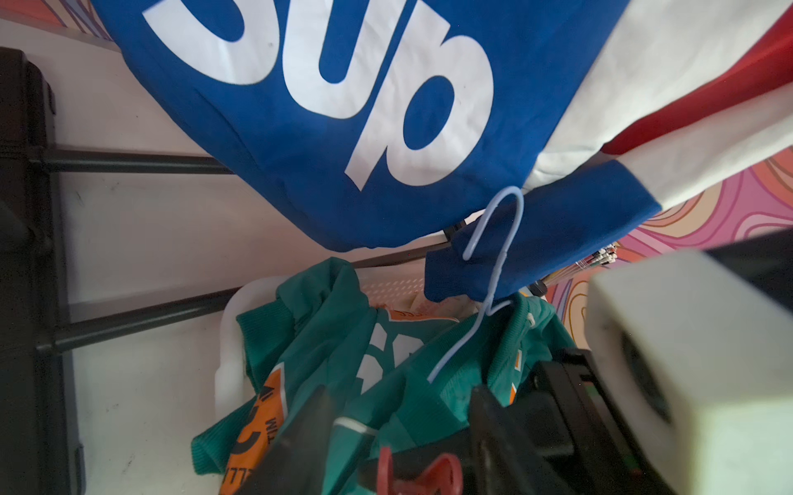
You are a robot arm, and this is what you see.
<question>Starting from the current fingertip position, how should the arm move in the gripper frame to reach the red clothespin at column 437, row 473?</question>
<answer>Right: 1 cm / down: 3 cm / back: 1 cm</answer>
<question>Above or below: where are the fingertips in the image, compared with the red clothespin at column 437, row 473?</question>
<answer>Above</answer>
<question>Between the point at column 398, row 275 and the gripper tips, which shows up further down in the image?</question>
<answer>The gripper tips</answer>
